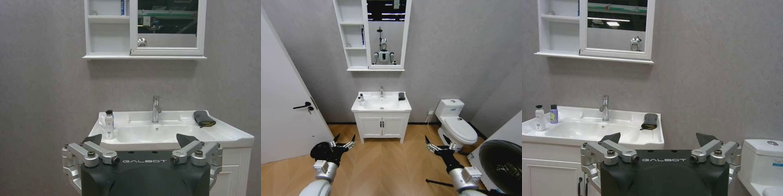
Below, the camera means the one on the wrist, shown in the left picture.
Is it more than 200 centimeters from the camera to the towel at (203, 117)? no
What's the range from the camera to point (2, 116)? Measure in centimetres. 111.5
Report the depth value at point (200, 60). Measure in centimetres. 110.1
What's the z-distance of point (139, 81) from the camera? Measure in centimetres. 110.5
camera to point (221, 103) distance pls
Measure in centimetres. 115.6
